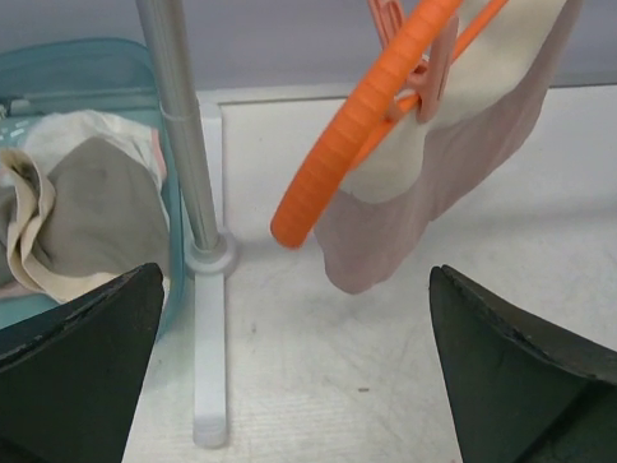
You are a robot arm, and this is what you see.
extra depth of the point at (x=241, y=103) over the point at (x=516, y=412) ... 54.1 centimetres
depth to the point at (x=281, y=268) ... 54.1 centimetres
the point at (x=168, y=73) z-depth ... 28.5 centimetres
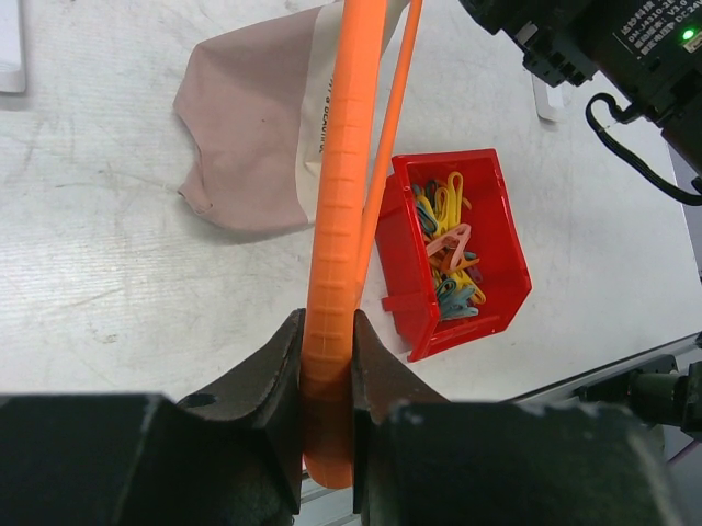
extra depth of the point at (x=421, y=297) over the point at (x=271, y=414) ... 29.3 centimetres
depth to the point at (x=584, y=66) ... 22.9 centimetres
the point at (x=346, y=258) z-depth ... 9.6 centimetres
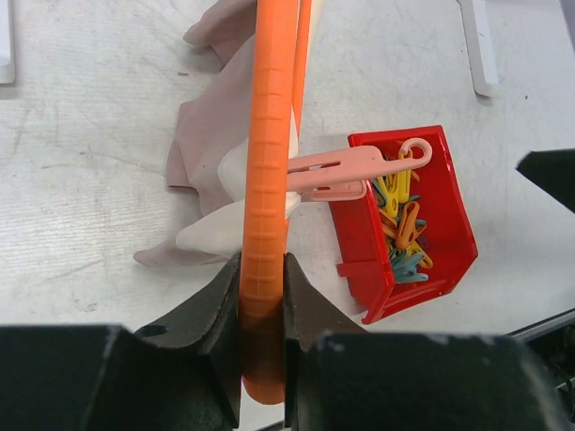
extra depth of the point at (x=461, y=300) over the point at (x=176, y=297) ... 13.6 centimetres
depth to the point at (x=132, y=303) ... 31.0 centimetres
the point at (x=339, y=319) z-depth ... 8.2 centimetres
